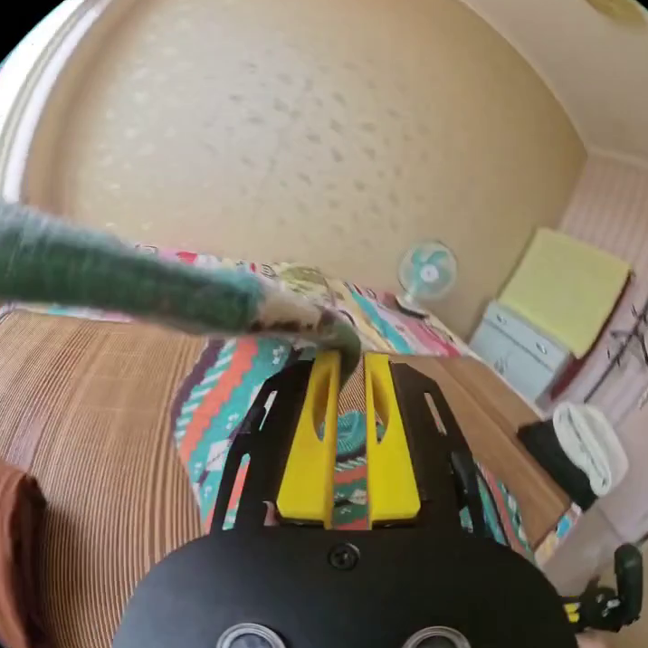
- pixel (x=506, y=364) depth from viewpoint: 7 feet
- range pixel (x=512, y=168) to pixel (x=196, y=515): 10 feet
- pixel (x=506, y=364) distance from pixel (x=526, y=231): 5 feet
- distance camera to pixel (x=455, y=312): 8 feet
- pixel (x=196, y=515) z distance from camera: 1 foot
